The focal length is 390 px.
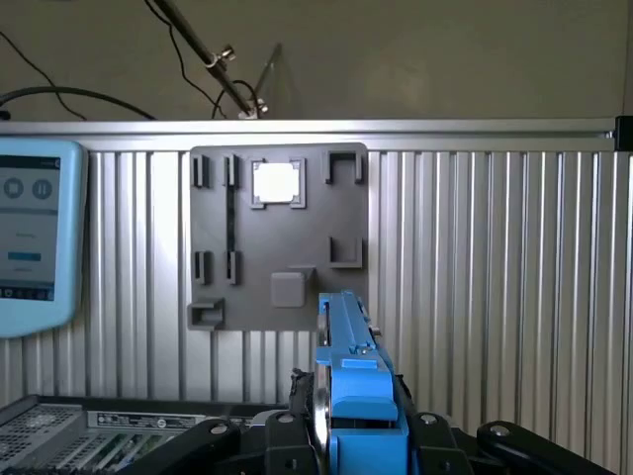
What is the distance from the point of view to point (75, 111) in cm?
135.0

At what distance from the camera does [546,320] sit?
17.48 inches

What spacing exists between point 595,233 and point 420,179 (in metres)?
0.21

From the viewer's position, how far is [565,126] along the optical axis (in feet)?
1.44

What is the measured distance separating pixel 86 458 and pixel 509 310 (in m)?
0.48

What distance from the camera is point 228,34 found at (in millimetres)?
1323

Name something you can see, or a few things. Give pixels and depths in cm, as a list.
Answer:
- disk (349, 375): 10.1 cm
- fixture plate (278, 237): 45.3 cm

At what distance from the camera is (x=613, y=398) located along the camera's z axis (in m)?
0.44

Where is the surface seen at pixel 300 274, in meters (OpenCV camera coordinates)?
(-0.013, 0.026, 0.318)

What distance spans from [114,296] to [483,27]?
138.0cm

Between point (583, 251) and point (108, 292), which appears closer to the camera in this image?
point (583, 251)

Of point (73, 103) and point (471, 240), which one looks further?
point (73, 103)

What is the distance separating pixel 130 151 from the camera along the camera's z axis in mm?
467

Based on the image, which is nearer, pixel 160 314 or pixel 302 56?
pixel 160 314

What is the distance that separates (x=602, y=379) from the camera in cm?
44.1

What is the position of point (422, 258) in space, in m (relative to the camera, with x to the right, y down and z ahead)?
(0.124, 0.019, 0.450)

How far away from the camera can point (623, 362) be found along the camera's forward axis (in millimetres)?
439

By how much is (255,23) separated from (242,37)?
6.4 cm
